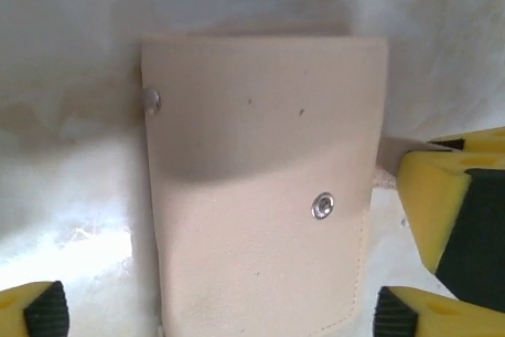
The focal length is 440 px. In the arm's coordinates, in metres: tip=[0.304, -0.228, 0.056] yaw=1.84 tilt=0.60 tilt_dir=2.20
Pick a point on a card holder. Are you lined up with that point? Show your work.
Card holder: at (265, 124)
Spot straight below the gripper: (160, 249)
Gap right in the picture ≈ 0.029 m
Gap up in the picture ≈ 0.033 m
Picture right, in the arm's axes = (cos(yaw), sin(yaw)) = (cos(1.84), sin(1.84)) = (-0.266, 0.964)
Picture up, in the arm's axes = (-sin(yaw), cos(yaw)) = (-0.964, -0.266)
Move = gap right × picture right + gap up × picture up = 0.029 × (-0.266, 0.964) + 0.033 × (-0.964, -0.266) = (-0.040, 0.019) m
Goal = tip + move = (0.304, -0.228) + (-0.040, 0.019) = (0.264, -0.209) m
Distance to move = √((-0.040)² + 0.019²) = 0.044 m
Lined up (within 0.02 m)? 0.044 ≥ 0.02, so no
